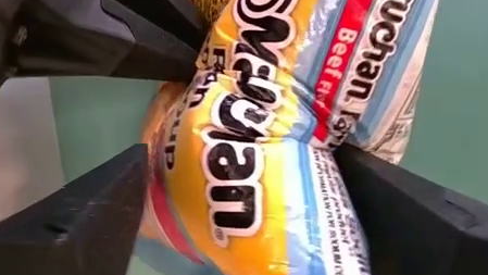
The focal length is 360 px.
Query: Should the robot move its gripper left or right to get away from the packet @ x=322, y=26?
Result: Left.
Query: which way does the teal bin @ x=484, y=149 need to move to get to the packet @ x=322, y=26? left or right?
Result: Left.
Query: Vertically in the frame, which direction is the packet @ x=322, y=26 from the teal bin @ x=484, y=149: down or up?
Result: Up.
